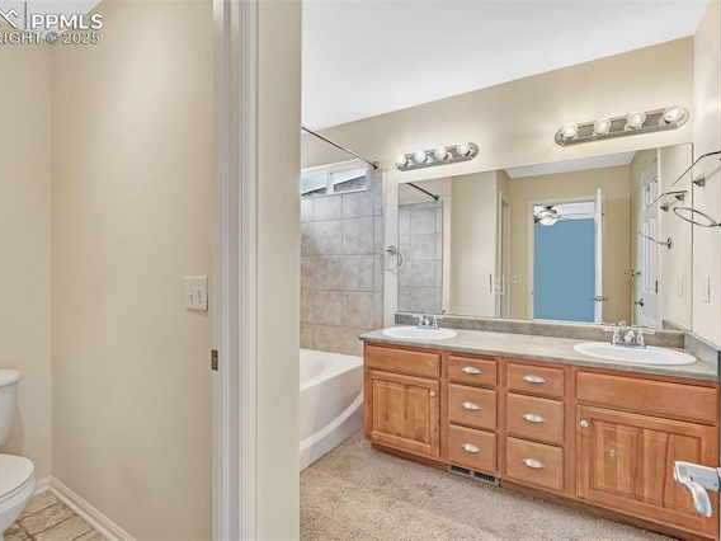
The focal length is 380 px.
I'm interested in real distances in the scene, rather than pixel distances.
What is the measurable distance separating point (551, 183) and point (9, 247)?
3.11m

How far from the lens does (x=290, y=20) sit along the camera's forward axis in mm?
1221

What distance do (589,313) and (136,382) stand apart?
2.50m

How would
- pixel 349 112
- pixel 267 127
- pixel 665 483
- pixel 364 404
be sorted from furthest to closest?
1. pixel 349 112
2. pixel 364 404
3. pixel 665 483
4. pixel 267 127

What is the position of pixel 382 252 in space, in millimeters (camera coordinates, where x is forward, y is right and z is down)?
(3139, 177, -149)

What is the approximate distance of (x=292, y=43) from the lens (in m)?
1.24

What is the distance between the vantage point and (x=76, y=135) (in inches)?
70.6

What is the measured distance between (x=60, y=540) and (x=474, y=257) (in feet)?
9.01

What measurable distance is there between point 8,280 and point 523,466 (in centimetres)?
278

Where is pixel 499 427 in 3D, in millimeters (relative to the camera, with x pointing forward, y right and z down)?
(2119, 756, 856)

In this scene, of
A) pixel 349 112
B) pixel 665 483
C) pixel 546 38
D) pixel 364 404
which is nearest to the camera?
pixel 665 483

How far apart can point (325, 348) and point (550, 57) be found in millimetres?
2672

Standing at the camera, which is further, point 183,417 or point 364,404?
point 364,404

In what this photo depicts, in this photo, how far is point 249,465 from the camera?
1.08 meters

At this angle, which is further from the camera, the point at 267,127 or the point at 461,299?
the point at 461,299

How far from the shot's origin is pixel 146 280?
144cm

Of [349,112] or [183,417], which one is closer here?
[183,417]

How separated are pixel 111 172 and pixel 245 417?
48.4 inches

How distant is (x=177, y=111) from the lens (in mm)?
1349

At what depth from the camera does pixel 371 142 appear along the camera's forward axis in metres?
3.20

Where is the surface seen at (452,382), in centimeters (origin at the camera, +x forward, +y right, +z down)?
(226, 53, 66)

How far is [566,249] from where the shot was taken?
8.44 ft

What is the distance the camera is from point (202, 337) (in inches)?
48.7
